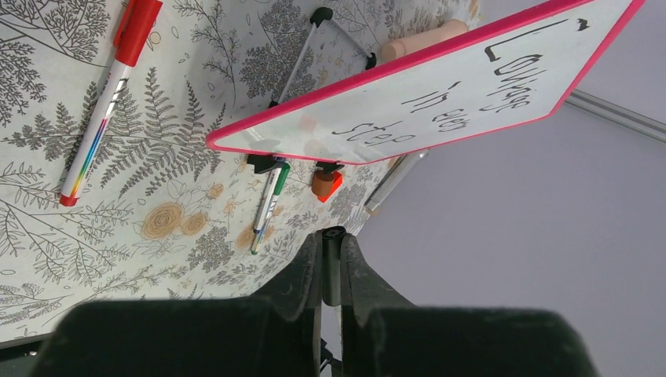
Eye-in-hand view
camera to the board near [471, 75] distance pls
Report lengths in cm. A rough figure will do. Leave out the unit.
22

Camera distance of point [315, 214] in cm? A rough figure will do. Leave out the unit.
59

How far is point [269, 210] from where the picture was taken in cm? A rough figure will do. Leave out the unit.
43

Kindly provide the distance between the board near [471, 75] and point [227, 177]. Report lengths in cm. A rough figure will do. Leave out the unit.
24

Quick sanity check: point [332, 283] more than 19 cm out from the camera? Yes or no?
no

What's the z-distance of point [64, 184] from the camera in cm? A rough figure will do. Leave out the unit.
22

